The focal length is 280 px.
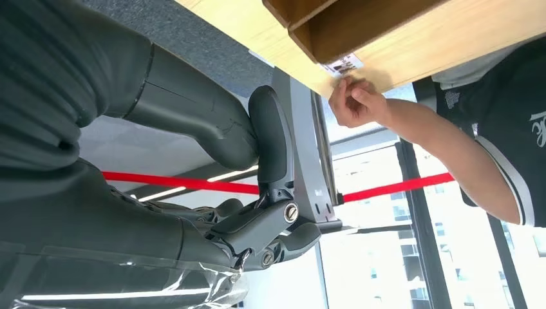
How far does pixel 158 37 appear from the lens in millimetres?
1426

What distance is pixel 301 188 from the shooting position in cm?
126.6
